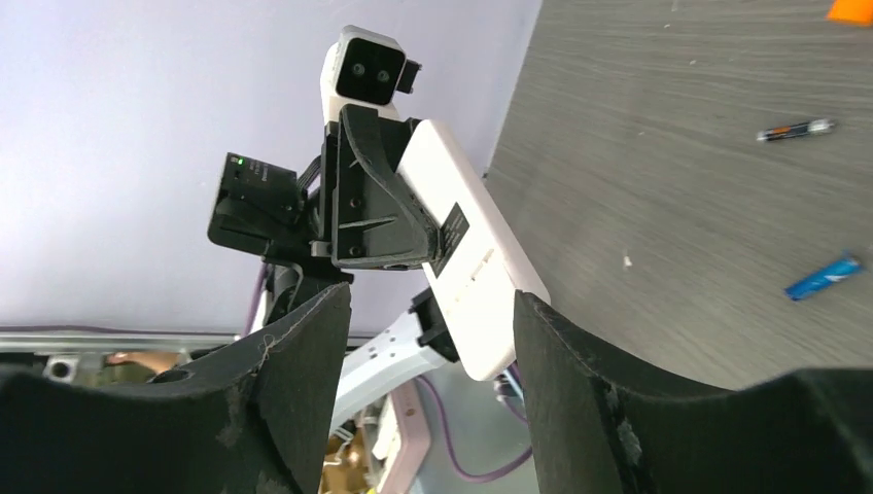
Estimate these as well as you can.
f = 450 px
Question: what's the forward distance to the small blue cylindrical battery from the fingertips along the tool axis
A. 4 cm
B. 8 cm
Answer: B

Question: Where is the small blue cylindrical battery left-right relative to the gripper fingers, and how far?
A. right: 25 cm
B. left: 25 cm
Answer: A

